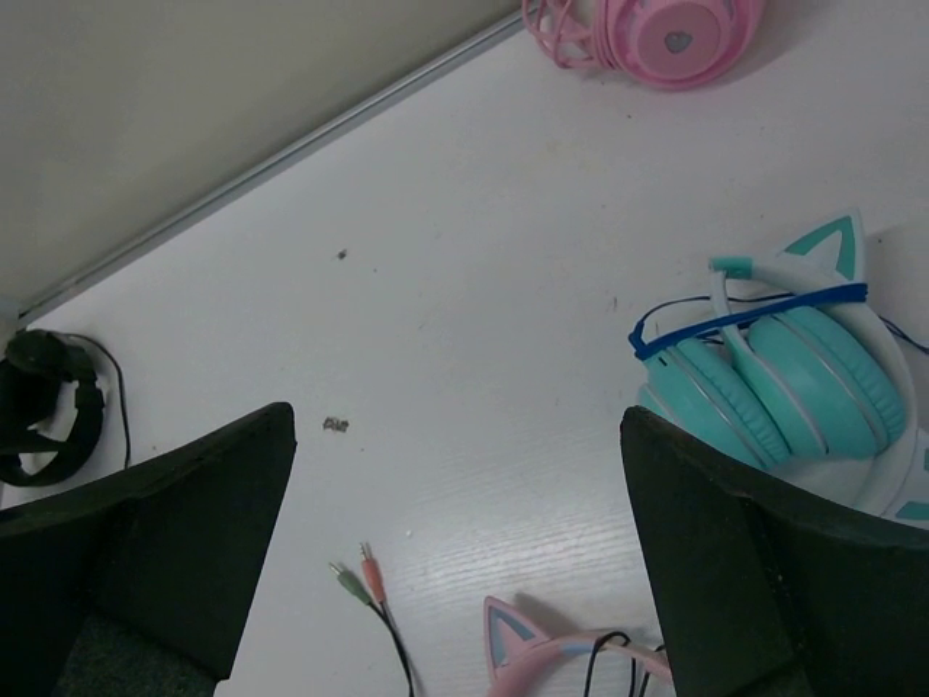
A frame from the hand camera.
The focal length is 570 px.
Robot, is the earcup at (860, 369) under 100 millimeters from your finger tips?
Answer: No
